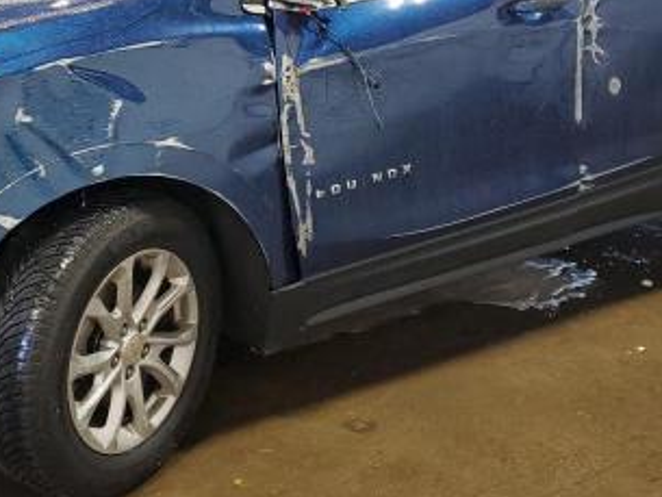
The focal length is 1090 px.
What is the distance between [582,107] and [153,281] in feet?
4.91

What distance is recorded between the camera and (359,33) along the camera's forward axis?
2779 mm

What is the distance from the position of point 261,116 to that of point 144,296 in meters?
0.52

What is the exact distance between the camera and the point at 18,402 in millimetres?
2395

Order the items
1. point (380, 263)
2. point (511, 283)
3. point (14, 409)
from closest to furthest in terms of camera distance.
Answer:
point (14, 409) < point (380, 263) < point (511, 283)

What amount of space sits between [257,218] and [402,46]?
61 centimetres

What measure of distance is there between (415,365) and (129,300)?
1189mm

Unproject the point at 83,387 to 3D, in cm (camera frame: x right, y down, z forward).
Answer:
(-59, 33, 260)

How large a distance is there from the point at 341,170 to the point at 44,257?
2.68 feet

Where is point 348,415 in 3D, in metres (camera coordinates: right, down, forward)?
(0.05, 0.47, 3.17)

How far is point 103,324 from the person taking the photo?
8.35ft

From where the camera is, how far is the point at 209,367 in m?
2.85

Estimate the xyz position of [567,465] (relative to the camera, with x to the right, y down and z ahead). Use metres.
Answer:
(0.61, 0.56, 2.95)

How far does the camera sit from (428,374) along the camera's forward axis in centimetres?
343

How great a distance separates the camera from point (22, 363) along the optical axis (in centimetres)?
237

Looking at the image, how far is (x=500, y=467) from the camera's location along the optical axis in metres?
2.93

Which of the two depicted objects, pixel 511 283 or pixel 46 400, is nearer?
pixel 46 400

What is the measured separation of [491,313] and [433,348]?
36 centimetres

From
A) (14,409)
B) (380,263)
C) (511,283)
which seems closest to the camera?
(14,409)

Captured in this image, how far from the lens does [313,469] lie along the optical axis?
114 inches

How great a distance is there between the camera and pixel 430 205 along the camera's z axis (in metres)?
3.06

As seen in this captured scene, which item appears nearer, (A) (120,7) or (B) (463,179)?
(A) (120,7)

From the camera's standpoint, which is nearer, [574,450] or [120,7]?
[120,7]
